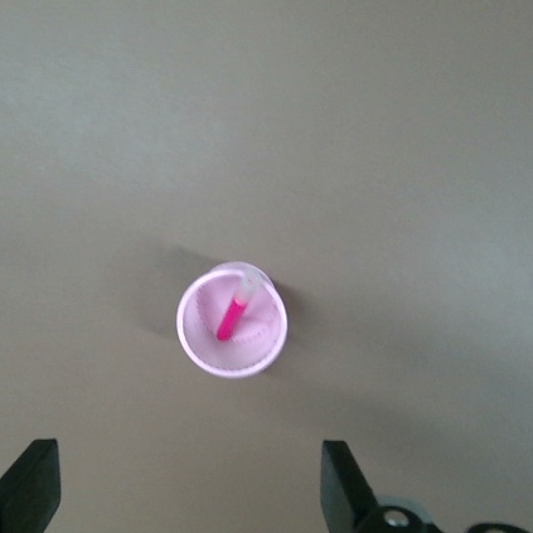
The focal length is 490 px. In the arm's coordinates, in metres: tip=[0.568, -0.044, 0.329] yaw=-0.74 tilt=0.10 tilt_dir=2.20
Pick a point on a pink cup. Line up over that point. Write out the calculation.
Pink cup: pixel (256, 344)
Going straight down, the gripper lands at: (242, 329)
Error right in the picture: about 0.014 m
Error up in the picture: about -0.011 m
Picture right, in the arm's axes = (cos(yaw), sin(yaw)) = (cos(-0.74), sin(-0.74)) = (0.738, -0.674)
Picture up, in the arm's axes = (-sin(yaw), cos(yaw)) = (0.674, 0.738)
Move = error right * picture right + error up * picture up = 0.014 * (0.738, -0.674) + (-0.011) * (0.674, 0.738) = (0.003, -0.018) m
Goal = tip + move = (0.568, -0.044) + (0.003, -0.018) = (0.571, -0.062) m
Distance to move = sqrt(0.003^2 + (-0.018)^2) = 0.018 m
Lined up before moving (within 0.02 m)? 0.018 < 0.02, so yes
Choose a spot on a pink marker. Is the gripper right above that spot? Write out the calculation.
Pink marker: pixel (250, 284)
Going straight down, the gripper lands at: (242, 329)
Error right in the picture: about 0.012 m
Error up in the picture: about 0.051 m
Picture right, in the arm's axes = (cos(yaw), sin(yaw)) = (cos(-0.74), sin(-0.74)) = (0.738, -0.674)
Picture up, in the arm's axes = (-sin(yaw), cos(yaw)) = (0.674, 0.738)
Move = error right * picture right + error up * picture up = 0.012 * (0.738, -0.674) + 0.051 * (0.674, 0.738) = (0.043, 0.030) m
Goal = tip + move = (0.568, -0.044) + (0.043, 0.030) = (0.611, -0.014) m
Distance to move = sqrt(0.043^2 + 0.030^2) = 0.052 m
Lined up (within 0.02 m)? 0.052 >= 0.02, so no
